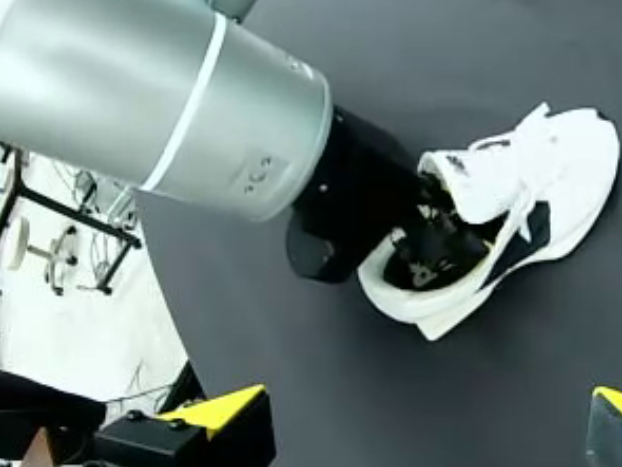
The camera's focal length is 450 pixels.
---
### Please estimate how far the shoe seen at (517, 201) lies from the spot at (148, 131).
29.8 centimetres.

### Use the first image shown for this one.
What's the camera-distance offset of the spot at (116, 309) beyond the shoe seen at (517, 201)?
176.2 centimetres.

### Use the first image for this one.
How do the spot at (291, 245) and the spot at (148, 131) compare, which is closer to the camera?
The spot at (148, 131).

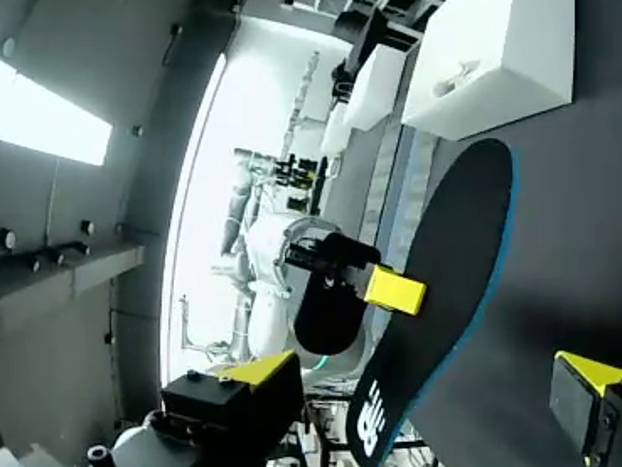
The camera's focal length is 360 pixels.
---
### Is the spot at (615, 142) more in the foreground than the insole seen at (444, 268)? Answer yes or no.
No.

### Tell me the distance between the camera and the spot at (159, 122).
441.9 centimetres.

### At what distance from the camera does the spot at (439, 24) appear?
67.6 centimetres.

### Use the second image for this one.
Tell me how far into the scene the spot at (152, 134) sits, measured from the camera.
442.7 centimetres.

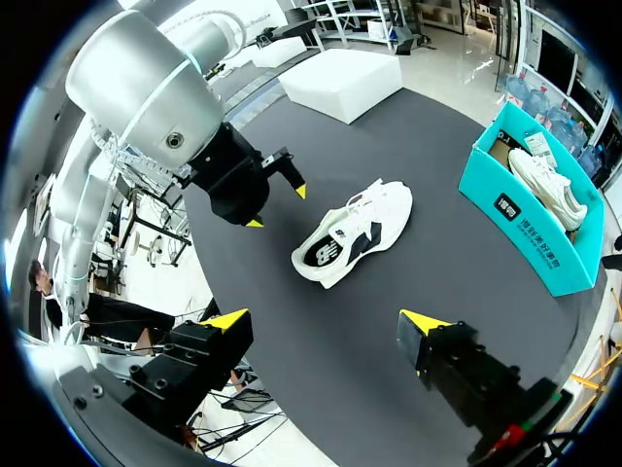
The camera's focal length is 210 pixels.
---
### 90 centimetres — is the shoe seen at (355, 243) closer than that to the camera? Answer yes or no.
Yes.

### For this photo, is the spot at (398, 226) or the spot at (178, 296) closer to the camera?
The spot at (398, 226).

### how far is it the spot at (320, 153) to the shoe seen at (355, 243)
33.9 centimetres.

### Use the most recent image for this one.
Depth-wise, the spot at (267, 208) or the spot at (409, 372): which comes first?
The spot at (409, 372).

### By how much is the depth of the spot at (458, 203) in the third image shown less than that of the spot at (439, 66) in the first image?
13.0 centimetres.

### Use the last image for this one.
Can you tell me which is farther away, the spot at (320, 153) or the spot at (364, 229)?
The spot at (320, 153).

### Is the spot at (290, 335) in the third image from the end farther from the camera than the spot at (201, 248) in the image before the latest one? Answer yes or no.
No.

